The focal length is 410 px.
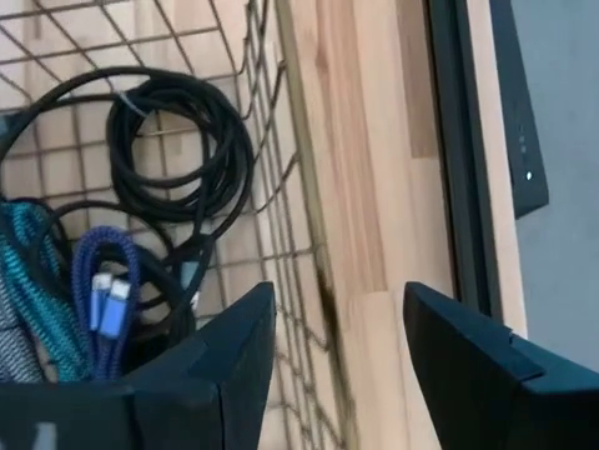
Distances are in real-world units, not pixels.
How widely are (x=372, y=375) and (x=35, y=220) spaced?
21.0cm

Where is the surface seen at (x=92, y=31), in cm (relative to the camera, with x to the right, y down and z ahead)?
(-13.0, -12.1, 25.6)

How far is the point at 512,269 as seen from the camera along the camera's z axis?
9.34 inches

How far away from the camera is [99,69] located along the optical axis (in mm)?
235

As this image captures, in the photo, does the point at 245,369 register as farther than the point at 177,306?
No

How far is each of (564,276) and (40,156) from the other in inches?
49.56

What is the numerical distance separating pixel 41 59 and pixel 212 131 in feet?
0.39

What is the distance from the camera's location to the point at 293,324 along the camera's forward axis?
9.35 inches

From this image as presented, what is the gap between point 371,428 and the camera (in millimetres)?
244

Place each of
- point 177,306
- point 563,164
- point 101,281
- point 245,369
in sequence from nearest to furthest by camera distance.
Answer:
point 245,369, point 101,281, point 177,306, point 563,164

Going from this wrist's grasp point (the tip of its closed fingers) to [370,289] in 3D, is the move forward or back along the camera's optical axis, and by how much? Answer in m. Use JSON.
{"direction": "forward", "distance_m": 0.138}

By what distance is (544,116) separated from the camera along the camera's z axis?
1132 mm

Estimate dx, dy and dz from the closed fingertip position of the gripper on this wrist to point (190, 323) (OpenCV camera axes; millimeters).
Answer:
(-71, 34, 110)

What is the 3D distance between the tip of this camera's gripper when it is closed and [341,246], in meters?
0.14

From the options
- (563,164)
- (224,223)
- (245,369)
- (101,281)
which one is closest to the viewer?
(245,369)

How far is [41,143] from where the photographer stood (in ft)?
0.83

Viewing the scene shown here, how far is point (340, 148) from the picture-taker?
0.25 metres

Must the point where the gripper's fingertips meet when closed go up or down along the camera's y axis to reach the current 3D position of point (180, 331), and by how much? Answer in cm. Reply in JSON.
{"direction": "down", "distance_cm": 3.7}

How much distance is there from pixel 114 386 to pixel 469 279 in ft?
0.76

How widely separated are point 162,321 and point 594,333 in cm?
128.3

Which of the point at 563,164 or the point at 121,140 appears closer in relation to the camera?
the point at 121,140

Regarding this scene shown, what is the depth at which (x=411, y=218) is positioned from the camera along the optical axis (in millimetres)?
248

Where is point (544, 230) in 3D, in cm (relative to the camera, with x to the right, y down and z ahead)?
(68.8, 1.6, 111.9)

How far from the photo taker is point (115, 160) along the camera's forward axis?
0.766ft

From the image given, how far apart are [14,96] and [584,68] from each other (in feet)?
4.53

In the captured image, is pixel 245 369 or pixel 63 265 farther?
pixel 63 265

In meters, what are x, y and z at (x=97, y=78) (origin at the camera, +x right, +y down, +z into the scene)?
(-0.117, -0.085, 0.236)
